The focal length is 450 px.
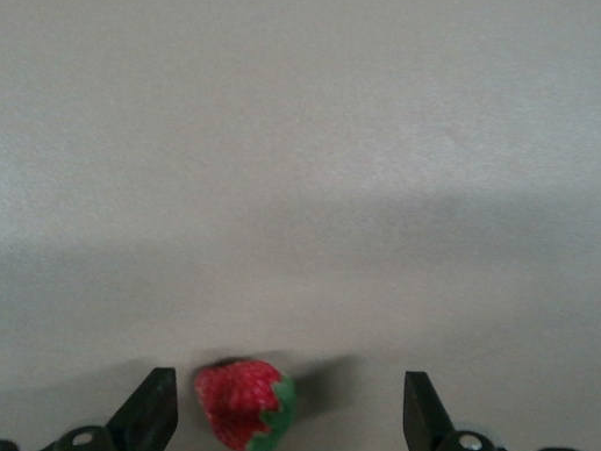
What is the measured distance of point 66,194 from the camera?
0.16 metres

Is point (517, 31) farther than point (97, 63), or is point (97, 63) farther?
point (517, 31)

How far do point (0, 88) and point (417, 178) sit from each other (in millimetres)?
154

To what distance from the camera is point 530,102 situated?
0.18 metres

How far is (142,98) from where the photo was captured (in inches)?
6.47

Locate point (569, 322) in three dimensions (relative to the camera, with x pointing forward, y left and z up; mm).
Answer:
(188, -116, -42)

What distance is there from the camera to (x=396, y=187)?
17.7cm

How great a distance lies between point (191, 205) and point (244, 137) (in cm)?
3.2

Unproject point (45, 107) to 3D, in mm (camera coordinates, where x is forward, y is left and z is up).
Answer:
(160, 89, 41)

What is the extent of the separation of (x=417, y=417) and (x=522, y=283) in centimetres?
8.8

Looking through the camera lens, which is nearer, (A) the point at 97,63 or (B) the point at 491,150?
(A) the point at 97,63

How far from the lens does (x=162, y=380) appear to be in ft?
0.47

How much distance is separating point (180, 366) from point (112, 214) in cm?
6.1

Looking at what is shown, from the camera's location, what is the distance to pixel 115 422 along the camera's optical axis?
11.9cm

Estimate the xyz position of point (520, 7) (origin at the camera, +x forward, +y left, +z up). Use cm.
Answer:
(18.3, -9.1, 9.0)

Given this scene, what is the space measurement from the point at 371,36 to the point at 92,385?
0.17 meters

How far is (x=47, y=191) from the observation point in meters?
0.16

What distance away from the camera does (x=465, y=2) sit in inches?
7.08

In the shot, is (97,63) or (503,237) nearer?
(97,63)

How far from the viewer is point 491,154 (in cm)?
18.2

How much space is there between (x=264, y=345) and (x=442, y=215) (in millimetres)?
87
